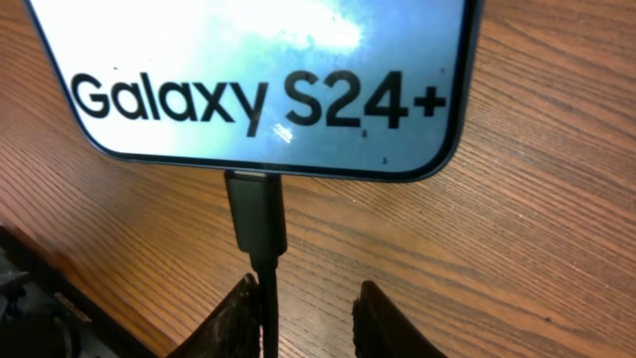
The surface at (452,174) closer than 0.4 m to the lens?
Yes.

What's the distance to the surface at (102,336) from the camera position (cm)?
Somewhere near 27.7 cm.

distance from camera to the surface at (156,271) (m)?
Roughly 0.290 m.

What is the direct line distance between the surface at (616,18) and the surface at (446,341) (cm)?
Just about 23.8 cm.

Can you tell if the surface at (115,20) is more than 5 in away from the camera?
No.

